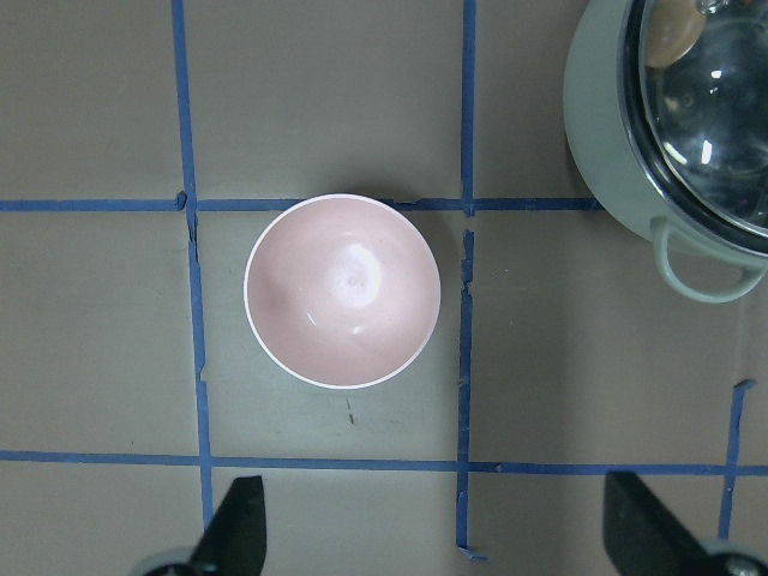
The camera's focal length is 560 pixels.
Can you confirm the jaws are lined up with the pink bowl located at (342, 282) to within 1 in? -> no
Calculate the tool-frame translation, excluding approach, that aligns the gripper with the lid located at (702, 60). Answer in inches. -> 8.5 in right and 7.8 in up
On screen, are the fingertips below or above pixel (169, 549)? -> above
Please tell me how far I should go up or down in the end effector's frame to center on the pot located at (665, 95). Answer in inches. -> 6.8 in up
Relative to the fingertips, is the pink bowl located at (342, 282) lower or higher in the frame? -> higher
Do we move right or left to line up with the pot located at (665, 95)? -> right
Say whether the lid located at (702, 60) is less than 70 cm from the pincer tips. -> yes
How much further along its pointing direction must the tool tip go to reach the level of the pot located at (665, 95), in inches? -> approx. 10.4 in
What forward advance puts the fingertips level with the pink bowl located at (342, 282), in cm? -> approx. 32.2 cm
